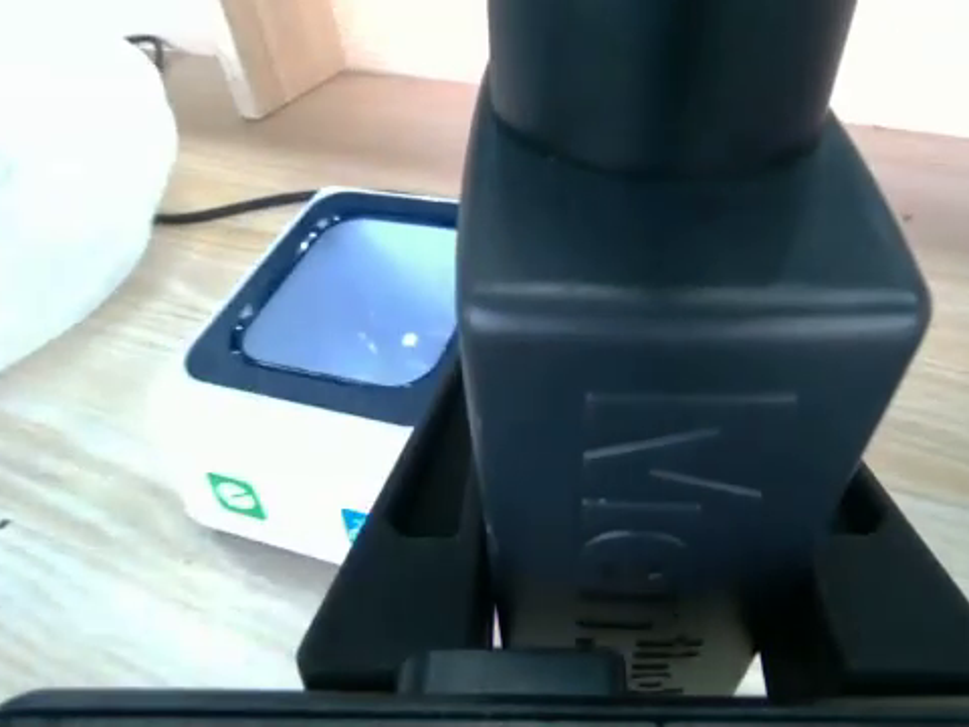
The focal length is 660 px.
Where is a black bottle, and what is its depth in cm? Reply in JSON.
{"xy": [695, 303], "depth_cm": 5.2}
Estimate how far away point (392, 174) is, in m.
0.41
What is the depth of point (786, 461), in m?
0.06
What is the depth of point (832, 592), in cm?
7.6
